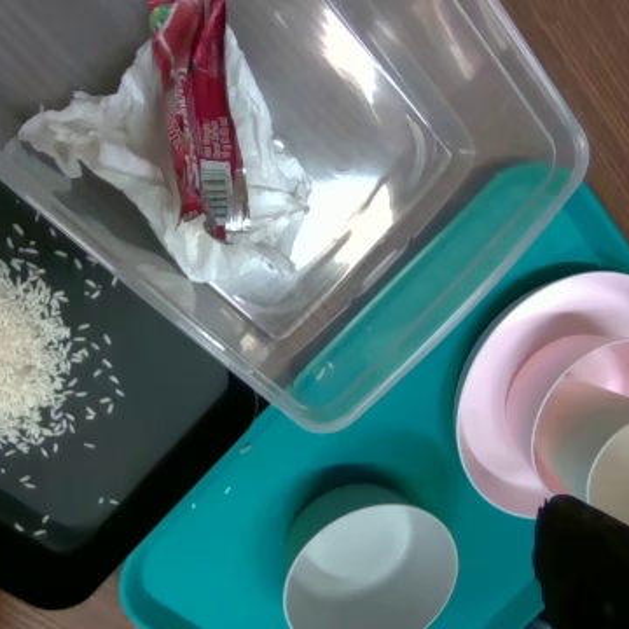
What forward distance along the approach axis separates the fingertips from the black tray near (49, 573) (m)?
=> 0.176 m or so.
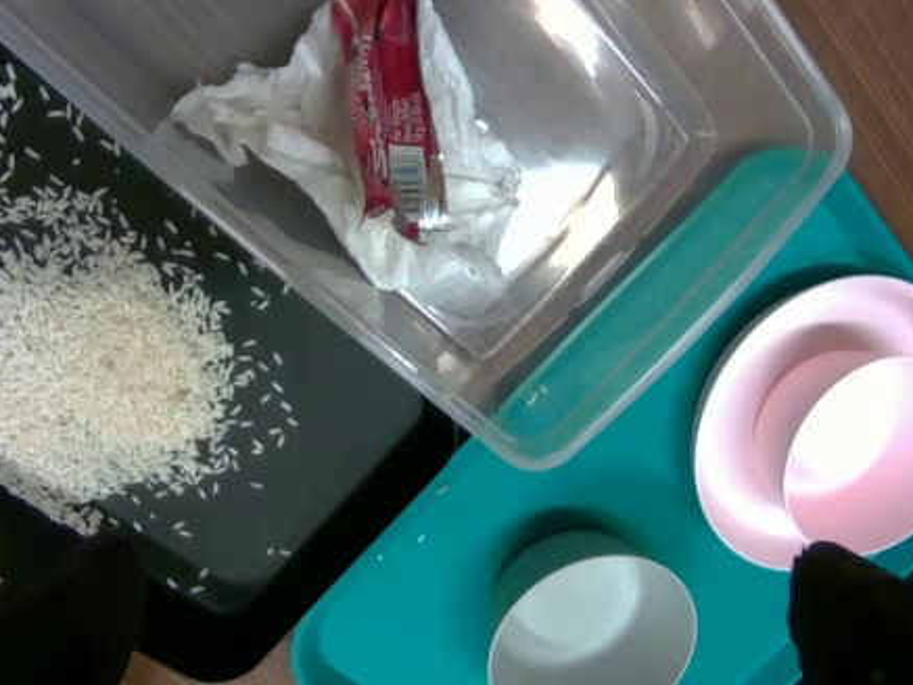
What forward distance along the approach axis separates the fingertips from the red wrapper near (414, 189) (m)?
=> 0.208 m or so.
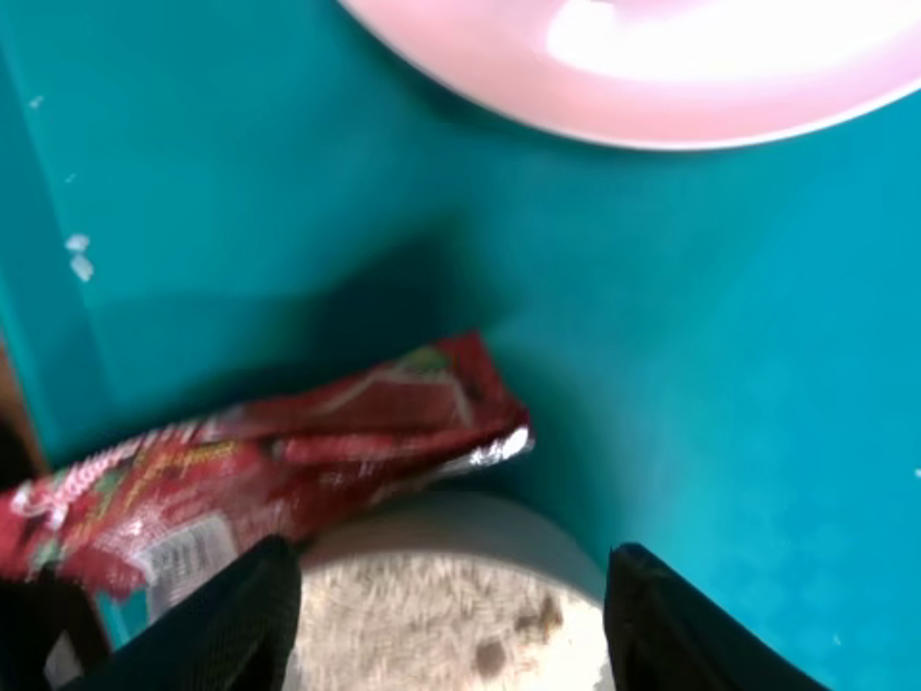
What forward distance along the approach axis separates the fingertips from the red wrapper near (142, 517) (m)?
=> 0.043 m or so.
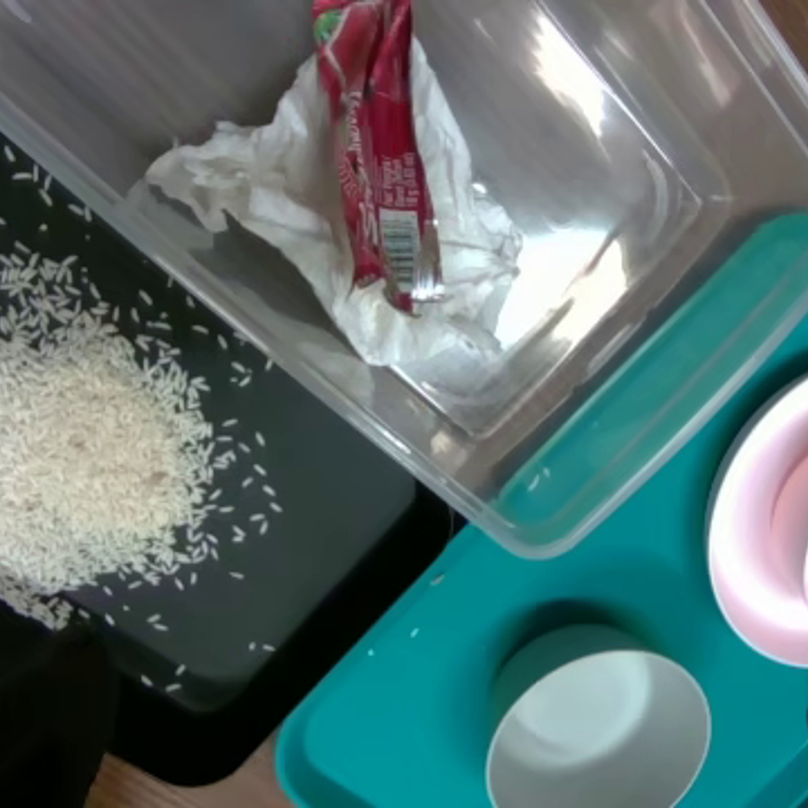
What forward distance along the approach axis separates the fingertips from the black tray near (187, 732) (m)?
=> 0.179 m or so.
